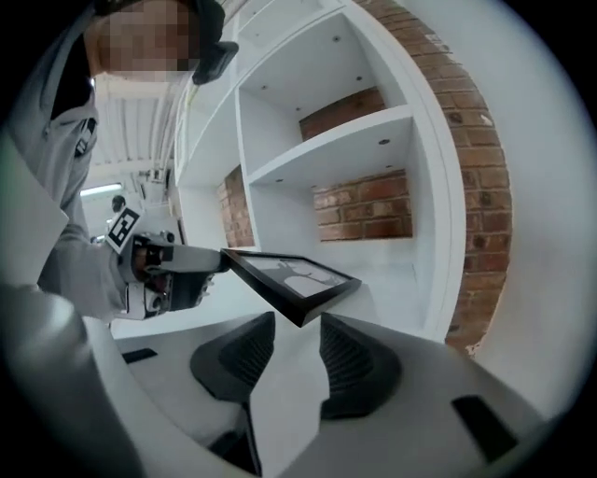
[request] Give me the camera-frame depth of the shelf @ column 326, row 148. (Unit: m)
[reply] 0.155 metres
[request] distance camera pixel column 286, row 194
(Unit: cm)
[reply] 32.1 centimetres
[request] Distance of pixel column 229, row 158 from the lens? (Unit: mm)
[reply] 549 millimetres
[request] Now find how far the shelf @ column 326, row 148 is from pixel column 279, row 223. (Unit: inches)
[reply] 7.2 inches
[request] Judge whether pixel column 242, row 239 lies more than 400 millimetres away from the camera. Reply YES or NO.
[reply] YES
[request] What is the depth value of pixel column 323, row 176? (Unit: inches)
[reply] 10.8 inches
